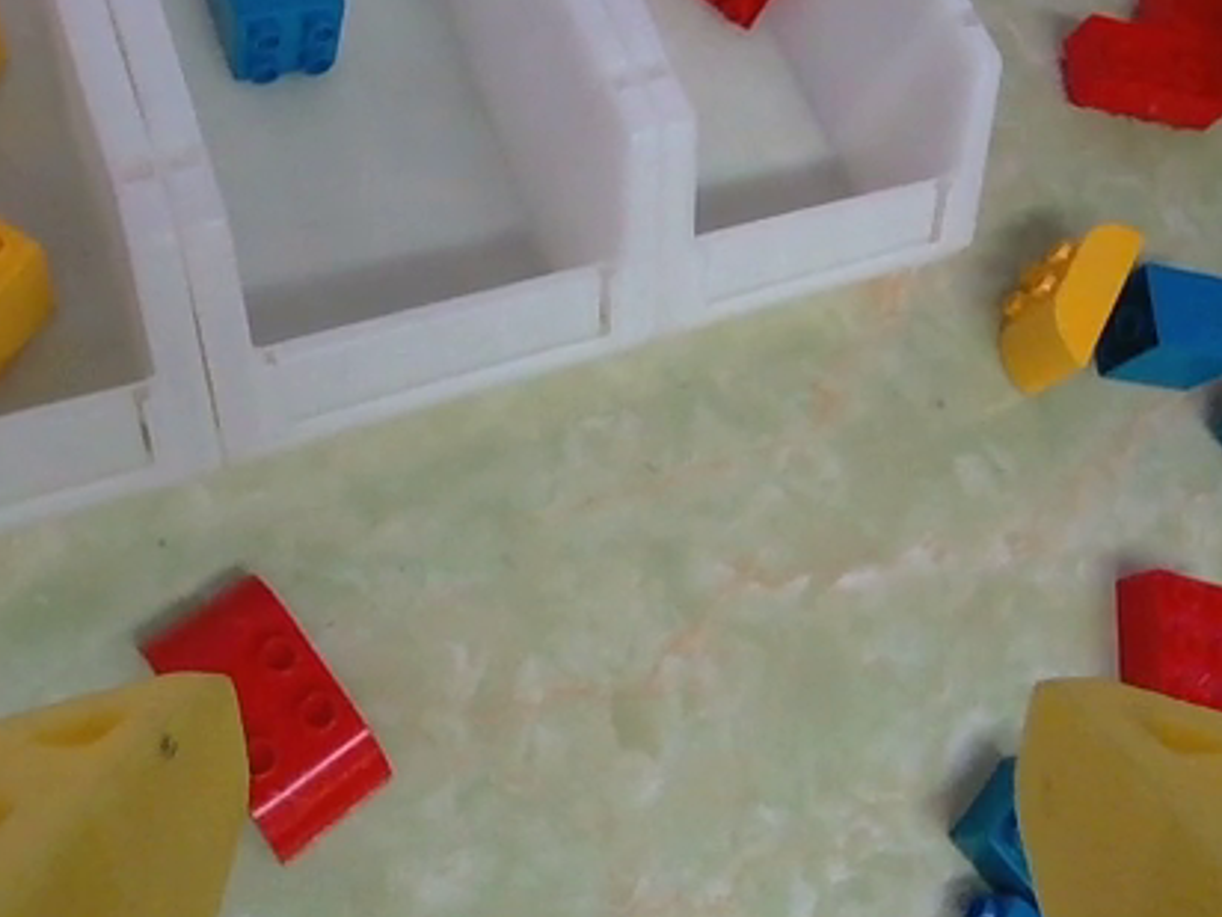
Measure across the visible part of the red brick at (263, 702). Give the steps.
Actual span ~ 6.3 cm
Edges: (196, 600), (340, 818)
Apparent span = sqrt((340 - 196)**2 + (818 - 600)**2) = 261 px
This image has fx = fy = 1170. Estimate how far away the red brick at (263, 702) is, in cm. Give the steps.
Distance from the camera = focal length * actual span / apparent span = 1170 * 6.3 / 261 = 28.2 cm
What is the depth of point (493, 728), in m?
0.304
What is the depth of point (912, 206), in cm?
36.6
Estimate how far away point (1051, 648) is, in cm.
36.5
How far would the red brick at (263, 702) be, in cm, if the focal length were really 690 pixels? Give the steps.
Distance from the camera = focal length * actual span / apparent span = 690 * 6.3 / 261 = 16.7 cm
